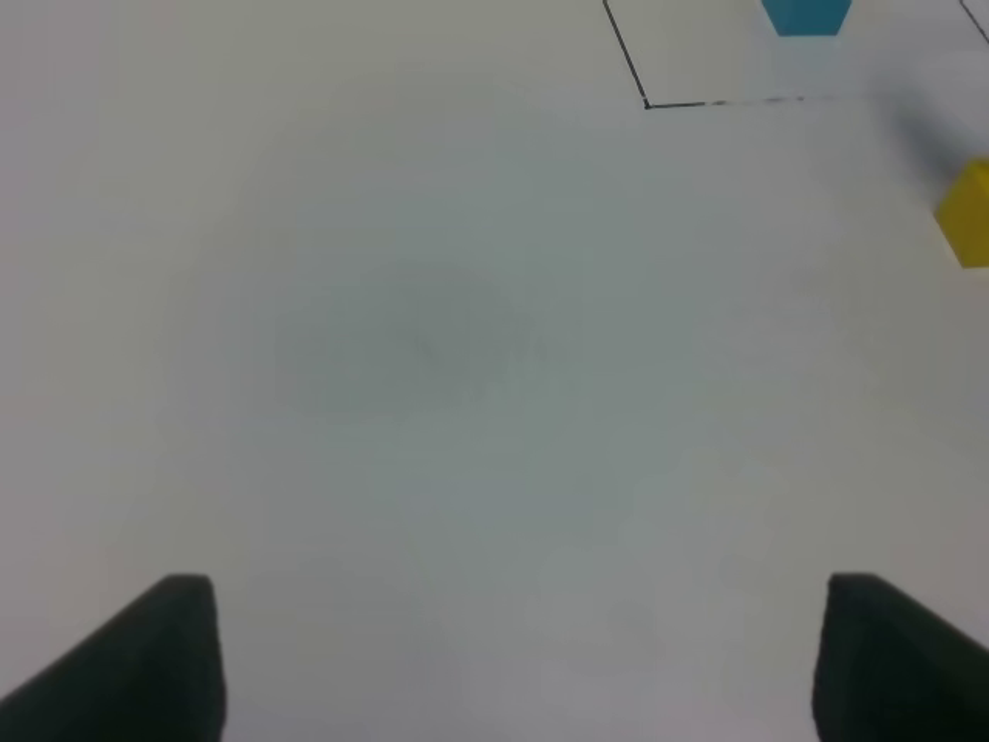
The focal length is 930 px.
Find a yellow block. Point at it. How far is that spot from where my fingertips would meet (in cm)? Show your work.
Where the fingertips would meet: pixel (528, 605), depth: about 12.4 cm
Yellow block: pixel (963, 212), depth: about 47.1 cm
Forward = object depth - fingertip depth = 47.1 - 12.4 = 34.7 cm
Right of the fingertips: about 22.6 cm
Down from the fingertips: about -11.2 cm
Distance = sqrt(forward^2 + right^2 + down^2) = sqrt(34.7^2 + 22.6^2 + (-11.2)^2) = 42.9 cm
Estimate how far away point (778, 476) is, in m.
0.400
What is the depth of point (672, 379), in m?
0.424
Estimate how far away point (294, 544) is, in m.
0.366
